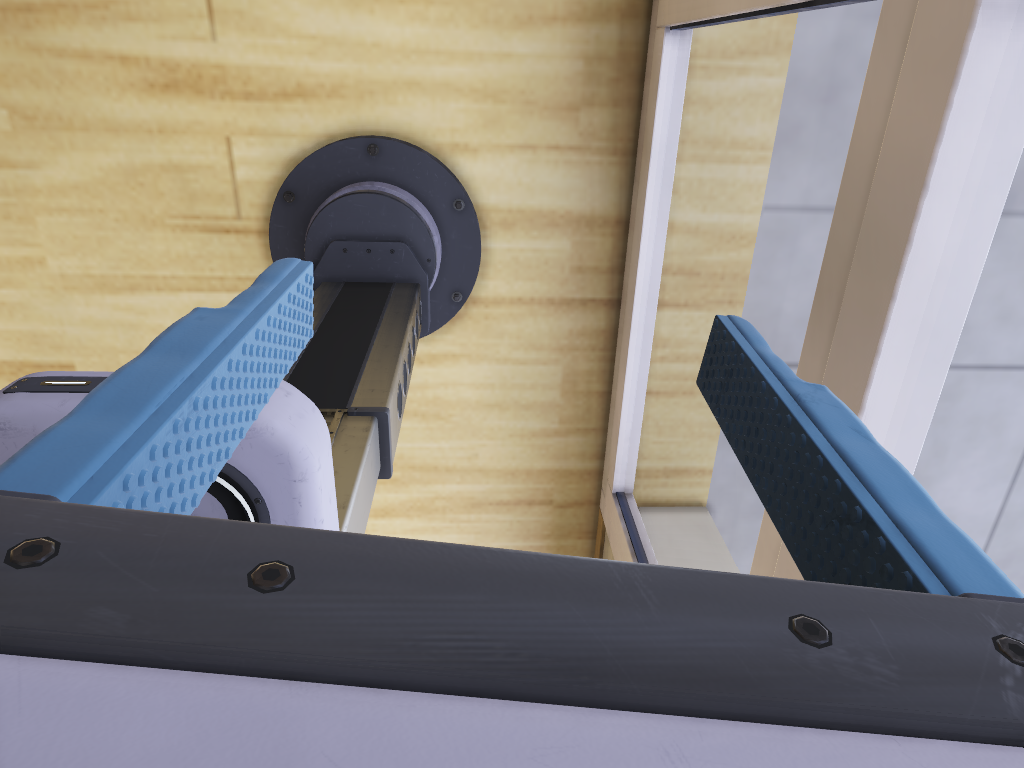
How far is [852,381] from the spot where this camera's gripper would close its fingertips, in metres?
0.512

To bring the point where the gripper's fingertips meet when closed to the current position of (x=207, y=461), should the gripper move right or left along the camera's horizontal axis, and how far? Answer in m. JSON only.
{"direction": "left", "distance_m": 0.061}

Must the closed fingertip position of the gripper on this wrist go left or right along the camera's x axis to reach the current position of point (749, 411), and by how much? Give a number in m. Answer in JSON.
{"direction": "right", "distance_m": 0.060}

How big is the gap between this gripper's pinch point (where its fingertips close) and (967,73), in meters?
0.474

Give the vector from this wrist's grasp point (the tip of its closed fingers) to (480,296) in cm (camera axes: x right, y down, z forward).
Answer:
(-7.7, -19.6, 144.6)

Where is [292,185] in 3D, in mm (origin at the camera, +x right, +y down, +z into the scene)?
(-480, -434, 1476)

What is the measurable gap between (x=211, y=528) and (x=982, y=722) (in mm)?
82

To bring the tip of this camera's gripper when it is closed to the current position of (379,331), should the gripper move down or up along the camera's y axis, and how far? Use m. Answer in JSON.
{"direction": "up", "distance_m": 0.075}

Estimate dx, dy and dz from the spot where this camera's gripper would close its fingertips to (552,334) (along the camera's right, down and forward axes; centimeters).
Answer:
(10.2, -10.7, 149.7)

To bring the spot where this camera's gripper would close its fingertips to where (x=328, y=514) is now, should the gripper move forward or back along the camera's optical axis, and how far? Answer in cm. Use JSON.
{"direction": "forward", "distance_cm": 36.7}

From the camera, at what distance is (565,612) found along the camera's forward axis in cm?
7.2

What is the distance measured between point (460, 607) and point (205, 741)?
0.026m

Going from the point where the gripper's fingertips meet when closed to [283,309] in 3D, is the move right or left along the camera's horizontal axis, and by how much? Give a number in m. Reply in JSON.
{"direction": "left", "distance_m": 0.058}

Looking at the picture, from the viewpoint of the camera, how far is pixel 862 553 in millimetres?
118

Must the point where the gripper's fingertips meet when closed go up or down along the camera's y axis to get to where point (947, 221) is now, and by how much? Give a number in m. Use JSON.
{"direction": "up", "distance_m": 0.109}

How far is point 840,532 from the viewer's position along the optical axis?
126 mm

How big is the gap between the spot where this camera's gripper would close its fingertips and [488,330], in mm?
1490

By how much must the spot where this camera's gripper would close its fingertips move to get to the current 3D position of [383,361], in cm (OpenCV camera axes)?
(-20.7, -1.8, 87.7)

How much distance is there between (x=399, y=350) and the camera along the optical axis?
1.128 m

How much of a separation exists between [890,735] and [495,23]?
155.0 cm
